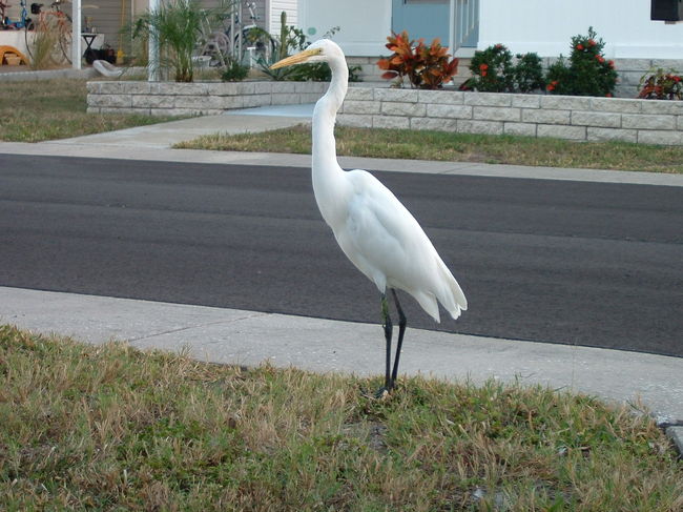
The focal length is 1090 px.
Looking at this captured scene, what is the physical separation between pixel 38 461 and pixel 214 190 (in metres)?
8.03

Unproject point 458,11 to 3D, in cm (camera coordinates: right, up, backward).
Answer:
(222, 464, -2072)

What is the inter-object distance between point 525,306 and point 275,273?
6.29ft

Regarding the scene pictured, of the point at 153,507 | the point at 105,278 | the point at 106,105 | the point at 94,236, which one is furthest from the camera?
the point at 106,105

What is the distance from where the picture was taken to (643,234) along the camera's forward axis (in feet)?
32.2

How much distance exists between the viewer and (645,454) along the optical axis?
4504 millimetres

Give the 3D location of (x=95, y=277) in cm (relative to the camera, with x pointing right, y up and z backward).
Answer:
(-178, -15, -791)

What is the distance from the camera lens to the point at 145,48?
25.9m

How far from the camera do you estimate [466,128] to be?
56.1 feet

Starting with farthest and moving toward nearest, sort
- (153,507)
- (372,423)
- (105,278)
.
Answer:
1. (105,278)
2. (372,423)
3. (153,507)

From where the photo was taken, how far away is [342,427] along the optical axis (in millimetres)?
4867

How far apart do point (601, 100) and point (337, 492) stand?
12.9 meters

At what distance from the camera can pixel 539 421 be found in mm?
4844

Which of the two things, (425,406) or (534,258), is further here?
(534,258)

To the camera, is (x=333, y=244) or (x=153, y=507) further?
(x=333, y=244)

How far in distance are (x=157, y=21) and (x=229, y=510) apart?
16.4 meters

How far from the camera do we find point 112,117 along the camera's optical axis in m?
19.2

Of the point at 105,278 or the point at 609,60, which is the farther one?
the point at 609,60

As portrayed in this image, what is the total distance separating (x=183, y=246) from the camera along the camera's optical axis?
9.08 metres

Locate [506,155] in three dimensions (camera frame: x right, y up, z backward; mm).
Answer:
(2279, 1389, -15047)

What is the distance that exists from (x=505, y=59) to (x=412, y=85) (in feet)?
5.20

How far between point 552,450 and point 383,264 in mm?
1224

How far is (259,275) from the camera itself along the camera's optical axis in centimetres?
800
